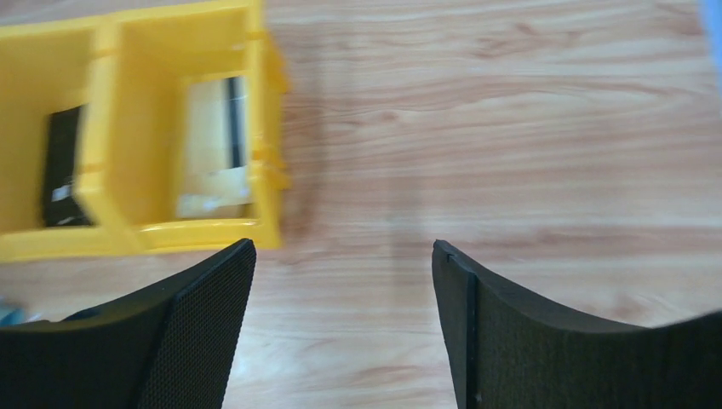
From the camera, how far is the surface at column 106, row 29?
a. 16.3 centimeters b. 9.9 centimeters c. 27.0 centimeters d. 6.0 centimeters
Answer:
c. 27.0 centimeters
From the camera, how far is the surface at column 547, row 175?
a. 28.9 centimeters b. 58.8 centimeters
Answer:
a. 28.9 centimeters
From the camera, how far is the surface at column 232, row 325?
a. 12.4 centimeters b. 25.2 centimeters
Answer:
a. 12.4 centimeters
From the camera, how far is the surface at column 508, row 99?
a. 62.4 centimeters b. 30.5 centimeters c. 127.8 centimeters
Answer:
b. 30.5 centimeters
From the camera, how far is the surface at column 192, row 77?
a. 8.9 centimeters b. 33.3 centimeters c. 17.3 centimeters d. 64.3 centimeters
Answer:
b. 33.3 centimeters
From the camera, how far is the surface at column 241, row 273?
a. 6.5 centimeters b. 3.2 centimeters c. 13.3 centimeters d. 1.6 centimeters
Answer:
c. 13.3 centimeters
